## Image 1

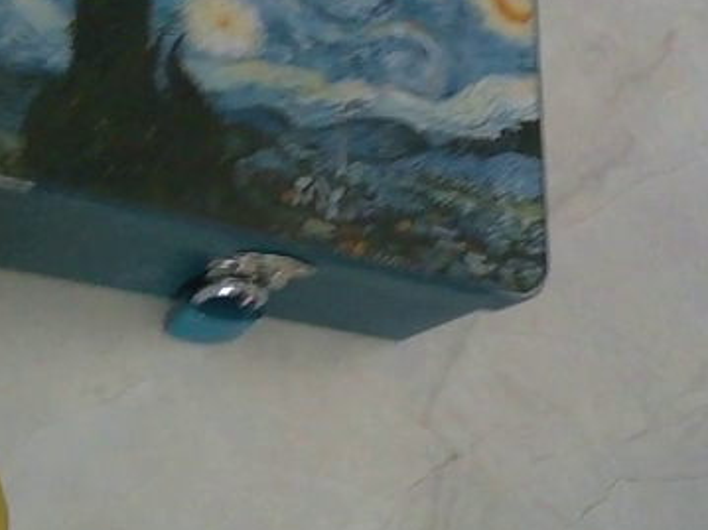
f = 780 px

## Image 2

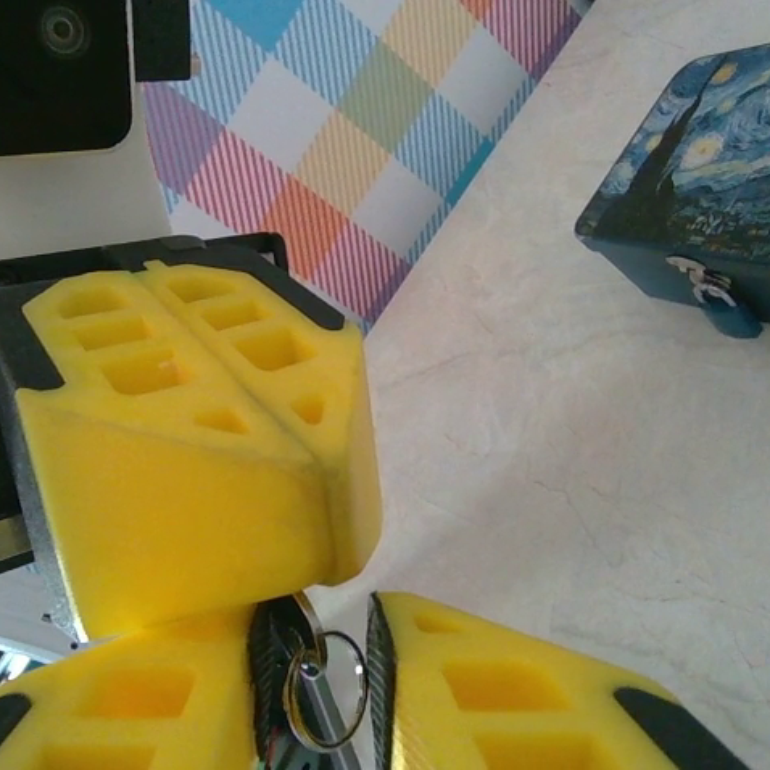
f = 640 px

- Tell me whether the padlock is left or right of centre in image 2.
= right
